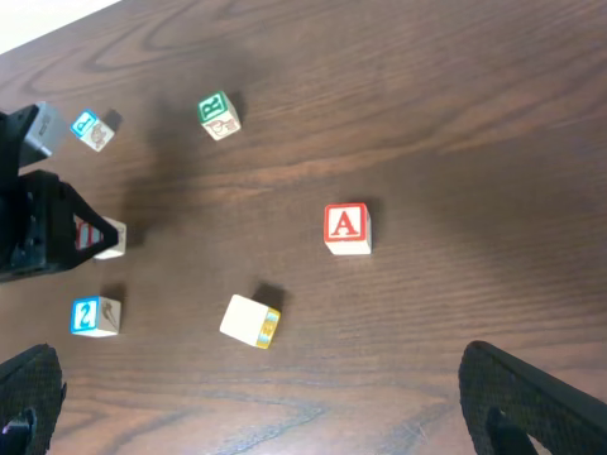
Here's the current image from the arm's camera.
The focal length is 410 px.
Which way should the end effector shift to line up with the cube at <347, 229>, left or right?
right

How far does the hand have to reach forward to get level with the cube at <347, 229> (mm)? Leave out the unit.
198

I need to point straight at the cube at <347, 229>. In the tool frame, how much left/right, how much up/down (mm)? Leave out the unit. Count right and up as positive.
66, -55

